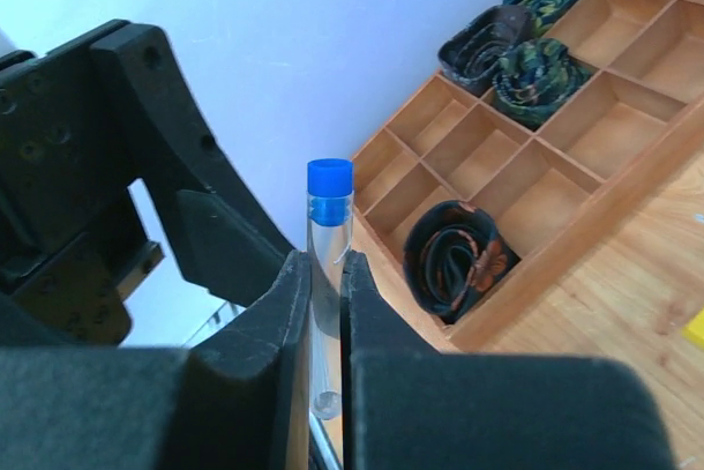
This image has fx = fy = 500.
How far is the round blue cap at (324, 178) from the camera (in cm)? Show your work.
Real span ≈ 1.0 cm
Edge pixels: (308, 178), (352, 178)
Span in the image = 352 − 308 = 44 px
Distance from the camera = focal length × real span / span in the image = 500 × 1.0 / 44 = 11.4 cm
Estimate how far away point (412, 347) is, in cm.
8.0
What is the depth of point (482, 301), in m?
0.39
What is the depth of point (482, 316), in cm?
39.5
